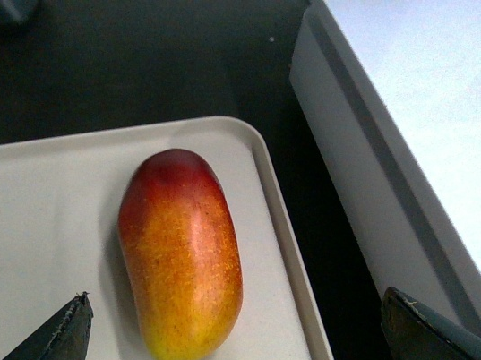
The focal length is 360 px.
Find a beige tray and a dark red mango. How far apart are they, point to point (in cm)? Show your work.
Beige tray: at (16, 233), depth ≈ 23.3 cm
Dark red mango: at (181, 255), depth ≈ 16.5 cm
Difference across the image ≈ 11.1 cm
Depth difference = 23.3 - 16.5 = 6.8 cm
Distance = sqrt(difference across the image^2 + depth difference^2) = sqrt(11.1^2 + 6.8^2) = 13.0 cm
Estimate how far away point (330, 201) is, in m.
0.238
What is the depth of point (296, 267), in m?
0.209
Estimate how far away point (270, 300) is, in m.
0.205
